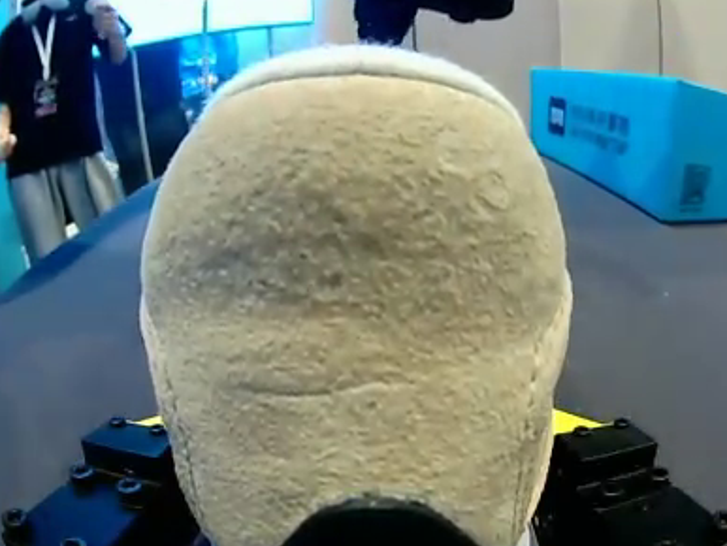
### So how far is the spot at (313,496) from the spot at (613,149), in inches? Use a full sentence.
distance from the spot at (313,496) to the spot at (613,149) is roughly 18.4 inches

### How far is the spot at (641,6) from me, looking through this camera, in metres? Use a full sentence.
From where the picture was taken, the spot at (641,6) is about 1.315 metres away.

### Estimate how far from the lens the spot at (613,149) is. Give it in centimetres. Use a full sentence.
The spot at (613,149) is at a depth of 37.4 centimetres.

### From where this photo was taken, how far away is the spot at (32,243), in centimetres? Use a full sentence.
Relative to the camera, the spot at (32,243) sits at a depth of 96.0 centimetres.

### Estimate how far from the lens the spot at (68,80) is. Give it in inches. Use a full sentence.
In this image, the depth of the spot at (68,80) is roughly 34.8 inches.

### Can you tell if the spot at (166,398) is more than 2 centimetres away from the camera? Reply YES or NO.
YES

